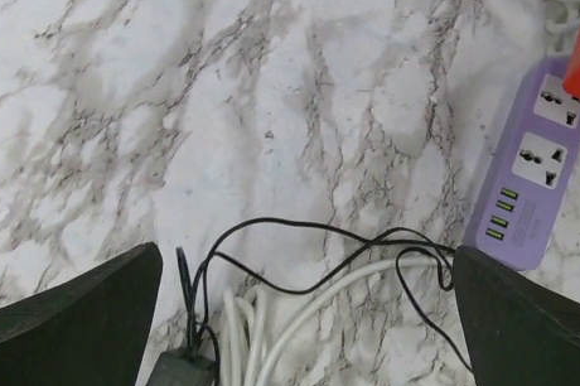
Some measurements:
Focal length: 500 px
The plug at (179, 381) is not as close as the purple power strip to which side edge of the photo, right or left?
Right
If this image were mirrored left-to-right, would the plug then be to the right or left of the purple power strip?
Right
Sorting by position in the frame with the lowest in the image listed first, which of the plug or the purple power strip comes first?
The plug
